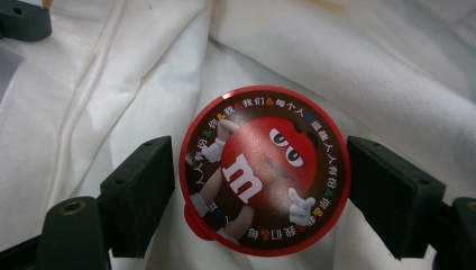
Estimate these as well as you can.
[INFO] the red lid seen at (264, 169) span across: 2.5 inches
